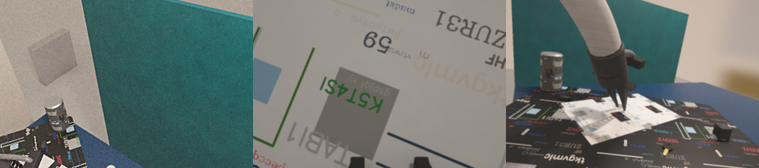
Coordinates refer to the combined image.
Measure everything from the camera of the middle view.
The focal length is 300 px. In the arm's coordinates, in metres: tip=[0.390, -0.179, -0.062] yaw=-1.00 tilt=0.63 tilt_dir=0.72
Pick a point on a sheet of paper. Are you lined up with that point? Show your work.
Sheet of paper: pixel (376, 75)
Where the gripper would land, going straight down: (389, 160)
Error right in the picture ≈ -0.005 m
Error up in the picture ≈ 0.037 m
Picture right, in the arm's axes = (cos(yaw), sin(yaw)) = (cos(-1.00), sin(-1.00)) = (0.540, -0.841)
Picture up, in the arm's axes = (-sin(yaw), cos(yaw)) = (0.841, 0.540)
Move = error right * picture right + error up * picture up = -0.005 * (0.540, -0.841) + 0.037 * (0.841, 0.540) = (0.028, 0.024) m
New position = tip + move = (0.390, -0.179) + (0.028, 0.024) = (0.418, -0.155) m
Length of the move = sqrt(0.028^2 + 0.024^2) = 0.037 m
Lined up (within 0.02 m)? 0.037 >= 0.02, so no
